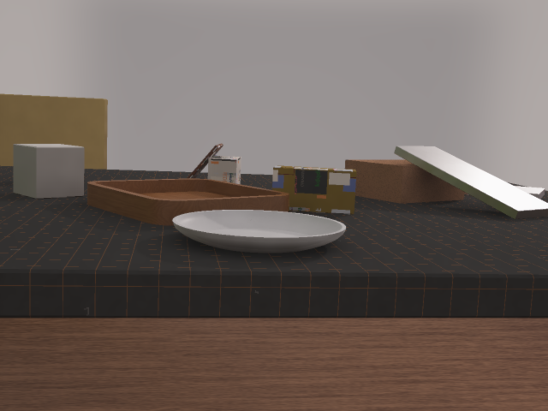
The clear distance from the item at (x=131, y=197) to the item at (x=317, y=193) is 3 millimetres.
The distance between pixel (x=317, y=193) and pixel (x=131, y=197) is 196 millimetres.
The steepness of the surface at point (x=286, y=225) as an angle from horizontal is 27 deg.
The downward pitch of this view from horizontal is 7 deg.
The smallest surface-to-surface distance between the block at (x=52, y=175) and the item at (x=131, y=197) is 40 millimetres.
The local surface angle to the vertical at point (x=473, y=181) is 73 deg.
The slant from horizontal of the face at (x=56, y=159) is 90 deg.
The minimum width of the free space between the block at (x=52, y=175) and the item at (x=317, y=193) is 210 millimetres.
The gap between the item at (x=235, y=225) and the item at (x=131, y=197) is 21 millimetres.
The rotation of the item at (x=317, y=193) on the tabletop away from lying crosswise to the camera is 4 deg.
